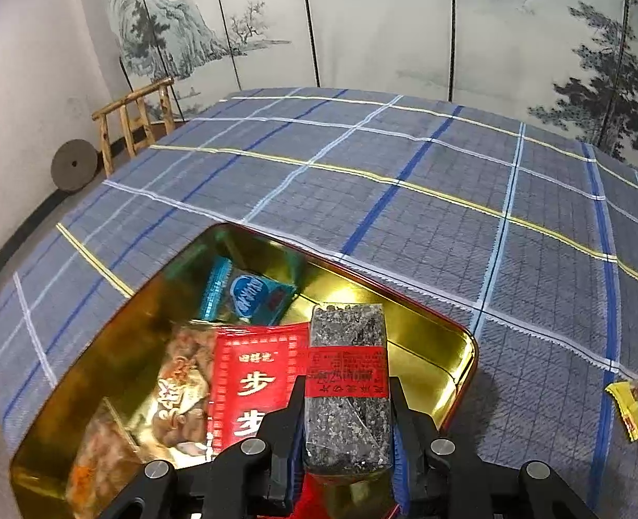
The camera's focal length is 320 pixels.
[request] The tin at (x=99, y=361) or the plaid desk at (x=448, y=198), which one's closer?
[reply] the tin
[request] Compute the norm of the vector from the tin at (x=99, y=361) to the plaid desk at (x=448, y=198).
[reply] ~29.9cm
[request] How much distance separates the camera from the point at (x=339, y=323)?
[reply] ~11.0cm
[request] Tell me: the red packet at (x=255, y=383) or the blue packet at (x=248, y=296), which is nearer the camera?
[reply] the red packet
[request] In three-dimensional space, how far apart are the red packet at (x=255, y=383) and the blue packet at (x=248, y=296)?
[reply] ~5.9cm
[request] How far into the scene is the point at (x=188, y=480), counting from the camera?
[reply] ~6.1cm
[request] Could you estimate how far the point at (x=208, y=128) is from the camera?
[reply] ~50.7cm
